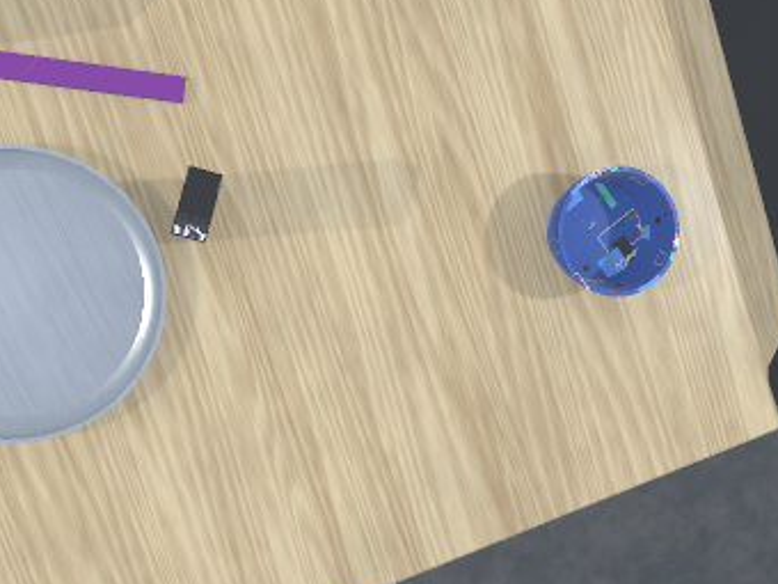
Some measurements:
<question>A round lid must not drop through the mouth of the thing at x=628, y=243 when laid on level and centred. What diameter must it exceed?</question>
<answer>6.7 cm</answer>
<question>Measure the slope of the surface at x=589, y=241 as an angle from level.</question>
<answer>0 deg</answer>
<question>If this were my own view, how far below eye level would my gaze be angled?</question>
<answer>77 deg</answer>
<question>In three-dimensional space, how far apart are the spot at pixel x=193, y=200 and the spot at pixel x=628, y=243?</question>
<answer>26.3 cm</answer>
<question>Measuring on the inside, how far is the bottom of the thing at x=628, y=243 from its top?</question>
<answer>2.8 cm</answer>
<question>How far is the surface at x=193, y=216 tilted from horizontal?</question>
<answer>0 deg</answer>
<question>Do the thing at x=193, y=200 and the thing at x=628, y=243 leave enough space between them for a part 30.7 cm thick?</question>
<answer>nope</answer>
